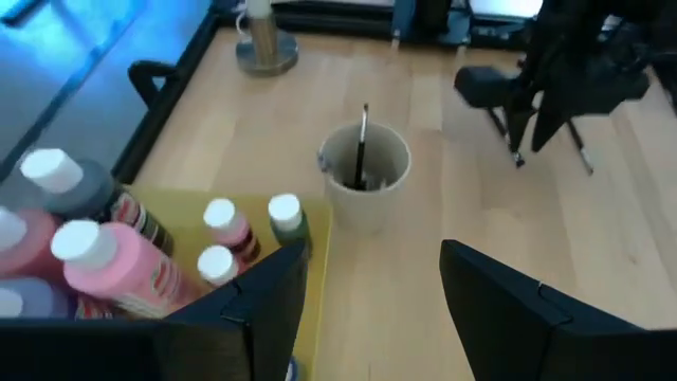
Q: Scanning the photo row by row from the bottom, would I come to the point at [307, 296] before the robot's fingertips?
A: Yes
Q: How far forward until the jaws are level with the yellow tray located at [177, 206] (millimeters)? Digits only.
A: 235
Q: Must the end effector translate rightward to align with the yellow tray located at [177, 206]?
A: No
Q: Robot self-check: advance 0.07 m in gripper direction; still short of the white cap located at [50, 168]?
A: Yes
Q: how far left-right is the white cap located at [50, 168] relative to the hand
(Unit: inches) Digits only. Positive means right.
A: -8.5
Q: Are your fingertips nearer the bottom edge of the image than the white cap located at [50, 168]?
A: Yes
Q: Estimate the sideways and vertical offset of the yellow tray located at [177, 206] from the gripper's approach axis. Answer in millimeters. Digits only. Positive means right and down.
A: -184, 80
